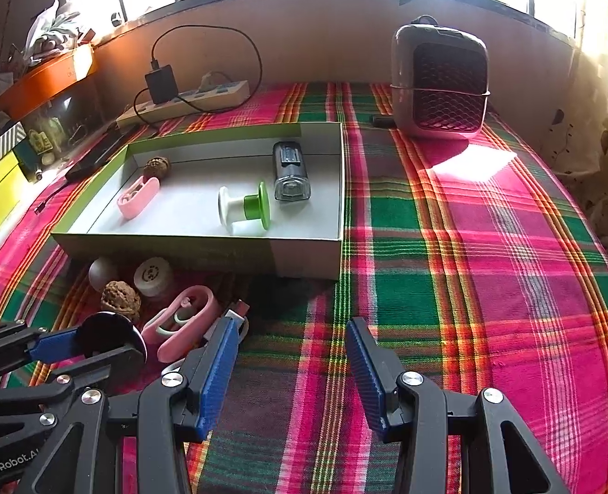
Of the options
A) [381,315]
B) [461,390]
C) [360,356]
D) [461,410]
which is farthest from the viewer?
[381,315]

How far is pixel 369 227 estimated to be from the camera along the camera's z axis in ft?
0.644

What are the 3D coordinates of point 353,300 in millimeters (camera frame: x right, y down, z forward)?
(28, 30, 158)

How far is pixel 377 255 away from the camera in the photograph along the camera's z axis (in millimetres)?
179

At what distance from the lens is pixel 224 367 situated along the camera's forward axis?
9.1 cm

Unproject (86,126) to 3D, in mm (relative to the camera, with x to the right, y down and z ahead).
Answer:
(-486, -278, 458)

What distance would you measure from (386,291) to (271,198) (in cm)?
11.7

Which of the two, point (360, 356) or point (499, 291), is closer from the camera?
point (360, 356)

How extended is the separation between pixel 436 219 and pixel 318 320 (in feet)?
0.393

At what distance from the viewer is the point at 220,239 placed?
0.491 feet

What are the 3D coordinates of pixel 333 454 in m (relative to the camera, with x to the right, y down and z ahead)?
(0.015, 0.093, 0.103)

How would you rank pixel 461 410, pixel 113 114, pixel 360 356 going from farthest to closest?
pixel 113 114, pixel 360 356, pixel 461 410

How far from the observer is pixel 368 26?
1.227 feet

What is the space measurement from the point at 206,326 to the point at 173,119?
41.0 cm

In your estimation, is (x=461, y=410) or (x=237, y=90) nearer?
(x=461, y=410)

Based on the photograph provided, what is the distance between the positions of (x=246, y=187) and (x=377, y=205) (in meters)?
0.109

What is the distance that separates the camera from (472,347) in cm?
13.0

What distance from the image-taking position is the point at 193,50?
431mm

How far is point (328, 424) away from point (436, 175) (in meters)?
0.223

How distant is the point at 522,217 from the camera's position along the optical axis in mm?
195

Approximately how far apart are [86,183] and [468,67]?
0.482 meters

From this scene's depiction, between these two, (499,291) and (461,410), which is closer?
(461,410)

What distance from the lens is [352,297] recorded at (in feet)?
0.523
